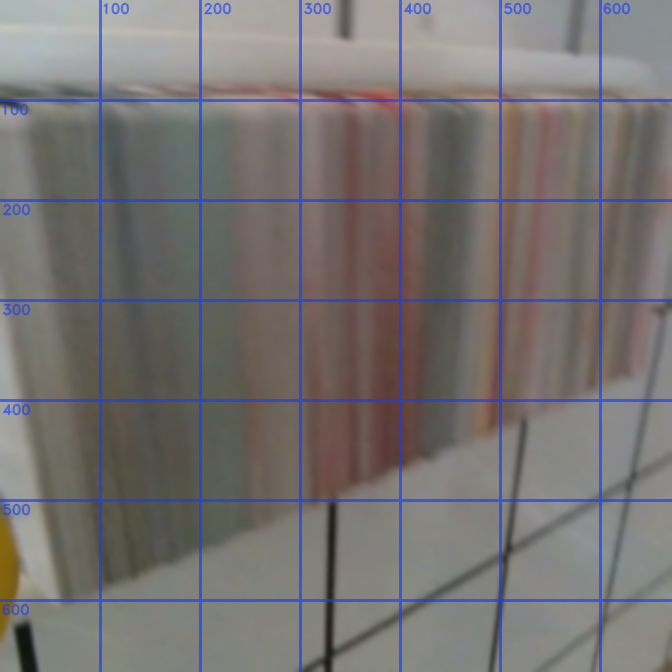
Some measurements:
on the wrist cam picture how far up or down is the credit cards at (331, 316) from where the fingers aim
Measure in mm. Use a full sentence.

Relative to where the jaws point in the wrist view, the credit cards at (331, 316) is 8mm up.

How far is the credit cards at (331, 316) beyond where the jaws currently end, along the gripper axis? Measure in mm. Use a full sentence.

The approach depth from the fingertips to the credit cards at (331, 316) is about 48mm.

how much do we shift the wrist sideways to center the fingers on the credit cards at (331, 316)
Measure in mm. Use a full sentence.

Measured left/right from the fingertips, the credit cards at (331, 316) sits 2mm to the left.

